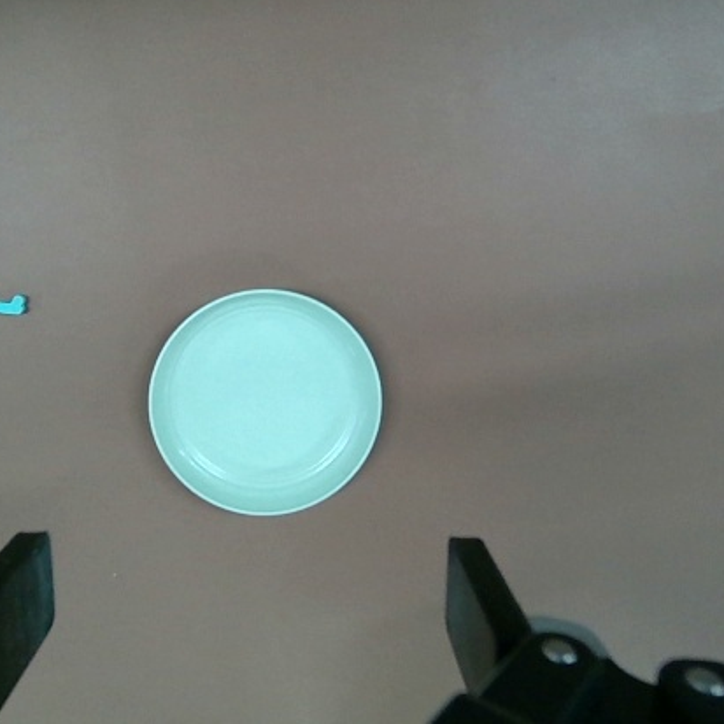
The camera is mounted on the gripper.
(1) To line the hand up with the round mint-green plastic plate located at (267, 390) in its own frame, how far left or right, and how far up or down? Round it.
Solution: Left by 0.01m; down by 0.06m
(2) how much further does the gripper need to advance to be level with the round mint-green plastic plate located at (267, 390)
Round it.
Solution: Around 0.43m
